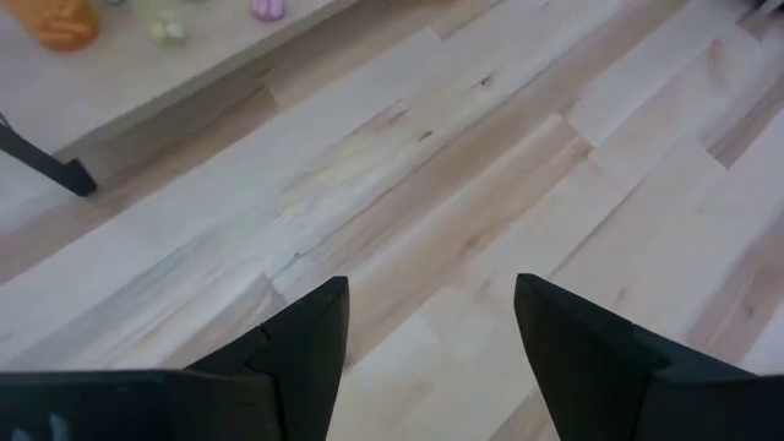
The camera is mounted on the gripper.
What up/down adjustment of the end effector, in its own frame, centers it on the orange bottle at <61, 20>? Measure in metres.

0.090 metres up.

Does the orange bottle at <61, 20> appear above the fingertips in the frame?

Yes.

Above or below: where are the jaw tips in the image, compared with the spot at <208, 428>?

Above.

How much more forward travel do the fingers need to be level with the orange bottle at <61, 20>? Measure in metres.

0.169 metres.

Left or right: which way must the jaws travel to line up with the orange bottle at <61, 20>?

Left.

